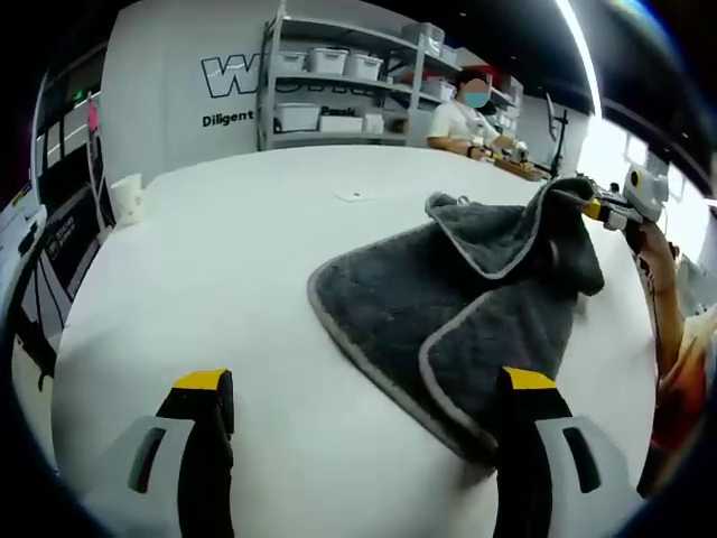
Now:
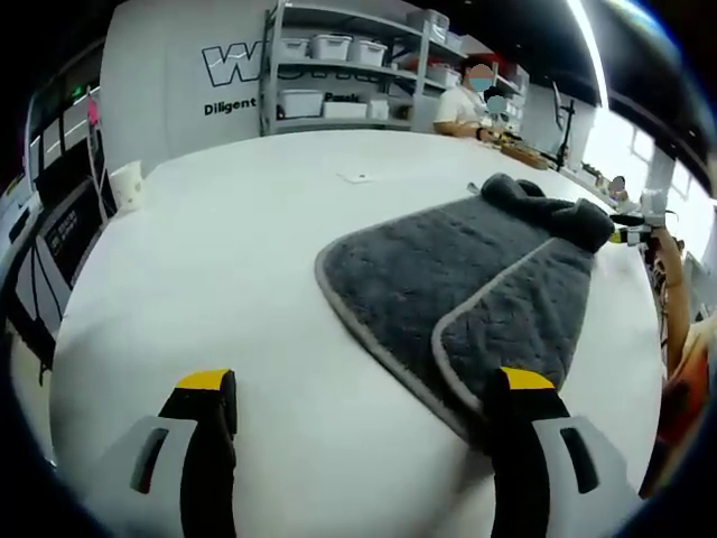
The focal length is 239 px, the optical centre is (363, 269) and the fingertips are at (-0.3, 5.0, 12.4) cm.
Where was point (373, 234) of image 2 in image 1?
[364, 255]
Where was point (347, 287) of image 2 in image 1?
[339, 308]
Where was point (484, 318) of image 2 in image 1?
[470, 336]
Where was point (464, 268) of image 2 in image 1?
[451, 287]
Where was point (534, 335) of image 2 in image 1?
[520, 350]
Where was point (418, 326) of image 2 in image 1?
[406, 344]
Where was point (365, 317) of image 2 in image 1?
[356, 337]
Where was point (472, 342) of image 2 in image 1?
[457, 359]
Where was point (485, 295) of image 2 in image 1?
[472, 312]
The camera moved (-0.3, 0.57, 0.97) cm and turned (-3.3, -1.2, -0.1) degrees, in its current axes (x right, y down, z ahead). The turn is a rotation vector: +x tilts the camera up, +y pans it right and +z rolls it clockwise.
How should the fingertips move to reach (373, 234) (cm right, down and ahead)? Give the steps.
Match in image 1: (364, 255)
Lens distortion: small
Corrected for the turn = (364, 255) rotated by (3.3, 1.2, 0.1) degrees = (369, 241)
Parallax in y = 241 - 234 = 7 px, too small to triangulate
Depth ~ 22.7 cm
Right of the camera = (x - centre x) * depth / focal length = (373 - 363) * 22.7 / 239 = 0.9 cm
Down from the camera = (y - centre y) * depth / focal length = (234 - 269) * 22.7 / 239 = -3.3 cm
From the fingertips = (right, down, depth) - fingertips = (0.9, -3.3, 22.7) - (-0.3, 5.0, 12.4) = (1.2, -8.3, 10.3) cm
Between the fingers? no
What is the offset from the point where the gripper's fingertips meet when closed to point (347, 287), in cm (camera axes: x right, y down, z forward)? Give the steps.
Match in image 1: (339, 308)
Lens distortion: small
Corrected for the turn = (339, 308) rotated by (3.3, 1.2, 0.1) degrees = (344, 294)
Parallax in y = 294 - 287 = 7 px, too small to triangulate
Depth ~ 16.9 cm
Right of the camera = (x - centre x) * depth / focal length = (347 - 363) * 16.9 / 239 = -1.1 cm
Down from the camera = (y - centre y) * depth / focal length = (287 - 269) * 16.9 / 239 = 1.3 cm
From the fingertips = (right, down, depth) - fingertips = (-1.1, 1.3, 16.9) - (-0.3, 5.0, 12.4) = (-0.8, -3.7, 4.5) cm
Between the fingers? no
